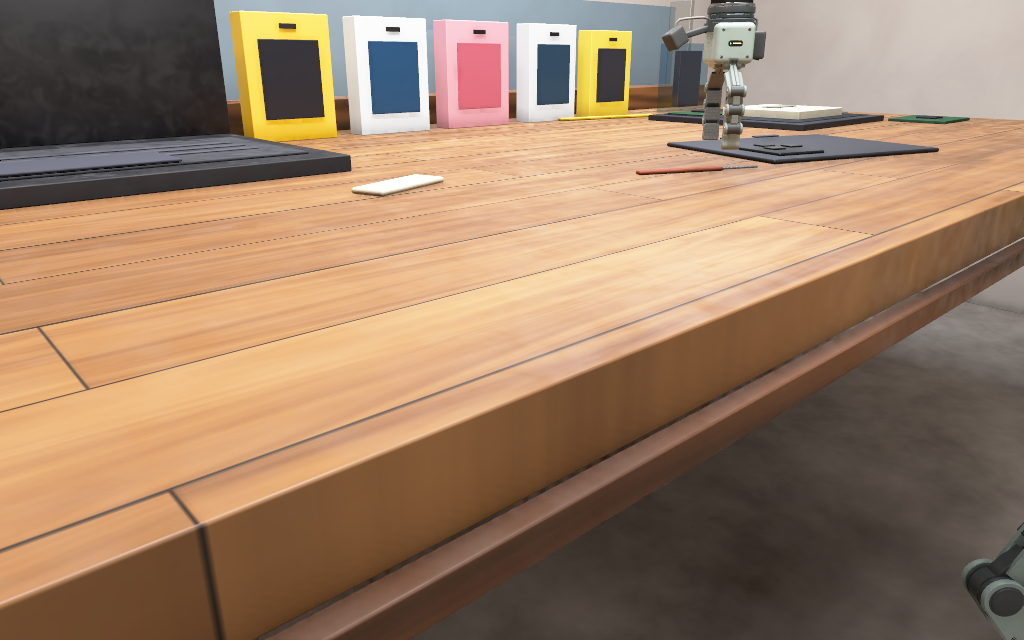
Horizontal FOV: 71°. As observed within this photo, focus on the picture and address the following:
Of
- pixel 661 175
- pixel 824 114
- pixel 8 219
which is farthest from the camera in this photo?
pixel 824 114

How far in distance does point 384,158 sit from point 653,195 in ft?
1.703

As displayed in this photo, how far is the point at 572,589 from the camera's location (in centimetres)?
132.1

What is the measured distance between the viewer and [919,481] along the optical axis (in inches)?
65.27

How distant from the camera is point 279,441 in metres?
0.308

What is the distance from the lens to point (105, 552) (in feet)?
0.783

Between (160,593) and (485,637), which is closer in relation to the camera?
(160,593)

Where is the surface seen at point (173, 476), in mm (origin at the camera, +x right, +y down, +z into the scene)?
(-133, 61, 282)

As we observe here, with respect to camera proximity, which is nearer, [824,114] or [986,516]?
[986,516]

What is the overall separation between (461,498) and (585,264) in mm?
280

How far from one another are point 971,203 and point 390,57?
3.802 ft

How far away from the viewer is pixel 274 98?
140.7 centimetres

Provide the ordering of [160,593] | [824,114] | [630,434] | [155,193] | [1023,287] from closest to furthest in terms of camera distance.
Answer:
[160,593] → [630,434] → [155,193] → [824,114] → [1023,287]

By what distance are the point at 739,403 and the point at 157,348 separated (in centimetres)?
35.9

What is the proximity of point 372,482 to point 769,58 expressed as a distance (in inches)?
135.12

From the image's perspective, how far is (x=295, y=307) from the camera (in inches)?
18.71

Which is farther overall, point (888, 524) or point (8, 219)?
point (888, 524)

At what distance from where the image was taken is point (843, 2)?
296.8 centimetres

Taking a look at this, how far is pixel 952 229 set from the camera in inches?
28.36

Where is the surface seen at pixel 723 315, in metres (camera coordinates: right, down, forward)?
(0.135, -0.003, 0.461)

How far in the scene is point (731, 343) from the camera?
0.476 metres

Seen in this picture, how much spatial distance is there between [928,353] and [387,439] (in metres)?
2.517

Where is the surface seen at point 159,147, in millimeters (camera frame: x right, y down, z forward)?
(-533, -261, 1089)
